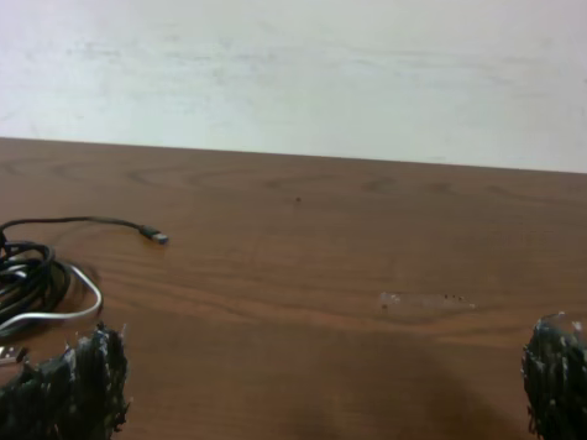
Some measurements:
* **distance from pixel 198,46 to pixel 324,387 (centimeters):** 48
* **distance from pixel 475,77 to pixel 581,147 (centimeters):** 19
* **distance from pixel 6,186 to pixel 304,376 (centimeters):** 48
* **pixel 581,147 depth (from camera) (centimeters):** 54
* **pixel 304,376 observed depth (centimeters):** 28
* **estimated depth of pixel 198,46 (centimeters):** 56
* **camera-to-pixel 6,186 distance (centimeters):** 54
